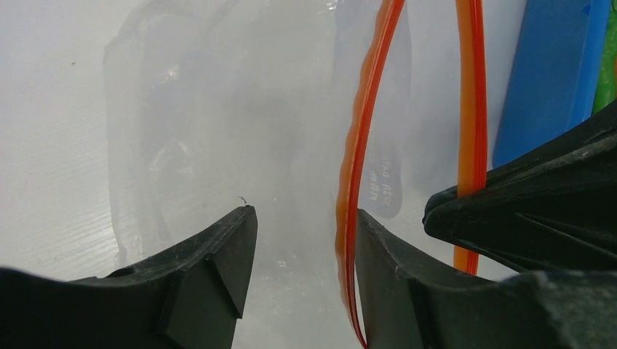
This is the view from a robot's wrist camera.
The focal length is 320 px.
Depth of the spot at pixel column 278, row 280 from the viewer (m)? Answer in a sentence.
In camera coordinates, the spot at pixel column 278, row 280 has a depth of 0.317 meters.
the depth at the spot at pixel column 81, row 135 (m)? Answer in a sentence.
The spot at pixel column 81, row 135 appears at a camera distance of 0.282 meters.
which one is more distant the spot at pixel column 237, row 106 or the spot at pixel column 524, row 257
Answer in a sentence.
Between the spot at pixel column 237, row 106 and the spot at pixel column 524, row 257, the object deeper in the scene is the spot at pixel column 237, row 106.
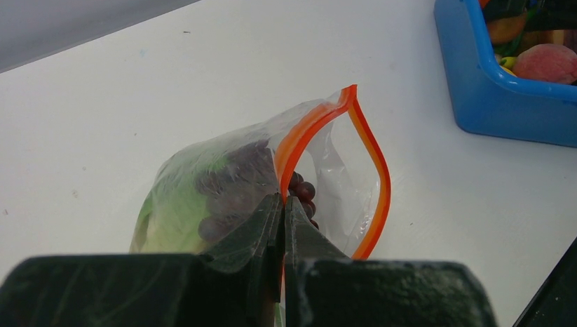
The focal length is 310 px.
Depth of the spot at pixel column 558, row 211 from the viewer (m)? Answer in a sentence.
In camera coordinates, the spot at pixel column 558, row 211 has a depth of 0.394 meters.
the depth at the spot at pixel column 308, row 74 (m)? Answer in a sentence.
The spot at pixel column 308, row 74 appears at a camera distance of 0.502 meters.
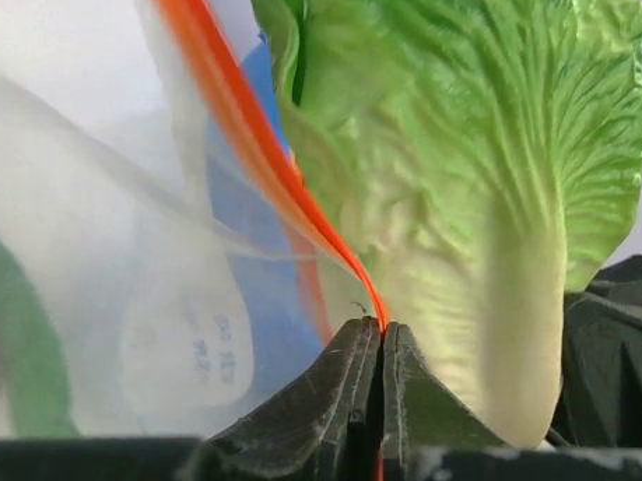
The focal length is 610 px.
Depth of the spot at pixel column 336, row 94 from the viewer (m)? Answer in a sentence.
In camera coordinates, the spot at pixel column 336, row 94 has a depth of 0.164 meters.
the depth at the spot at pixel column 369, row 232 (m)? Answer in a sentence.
The spot at pixel column 369, row 232 appears at a camera distance of 0.163 meters.
